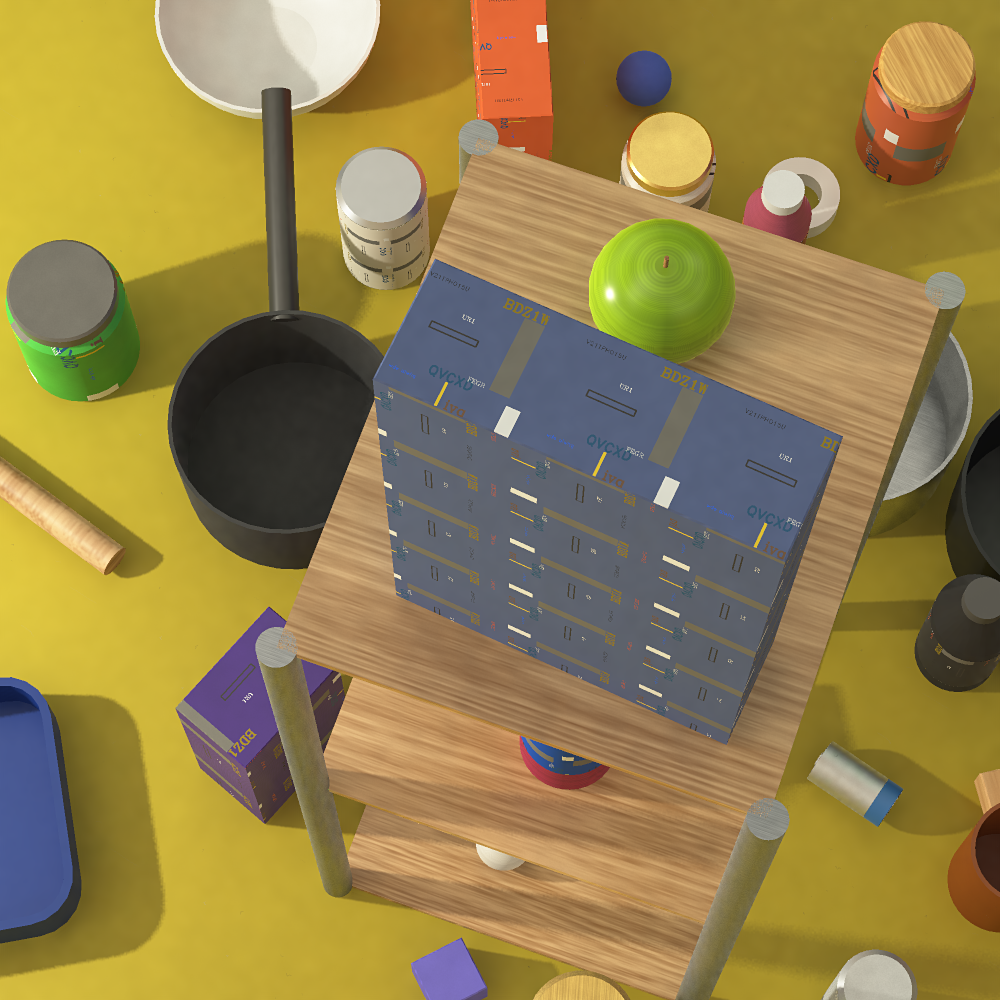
Prompt: Distance from point [323, 995] to the jar @ [72, 320]?
[A] 0.30 metres [B] 0.51 metres
Response: [B] 0.51 metres

Prompt: Estimate the camera's range to the can @ [383, 217].
[A] 2.12 metres [B] 4.22 metres
Response: [A] 2.12 metres

Prompt: The box @ [247, 722] is how far from the camera?
[A] 1.28 metres [B] 1.94 metres
Response: [B] 1.94 metres

Prompt: How far into the scene is point [284, 789], counting from the camera?
[A] 2.08 metres [B] 2.97 metres
Response: [A] 2.08 metres

Prompt: depth from camera for the pot @ [272, 396]
[A] 0.49 metres [B] 1.04 metres [C] 4.68 metres [D] 2.20 metres
Response: [D] 2.20 metres

Prompt: Depth order question: does point [264, 675] come after point [323, 995] going away from the camera?
[A] No [B] Yes
Response: [A] No

